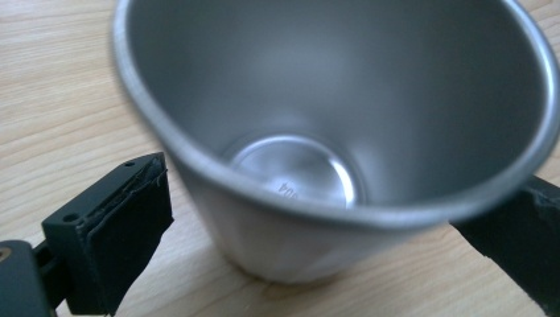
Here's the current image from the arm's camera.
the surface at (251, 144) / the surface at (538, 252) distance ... 4 inches.
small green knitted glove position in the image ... Can't see any small green knitted glove.
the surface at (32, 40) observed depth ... 7 inches.
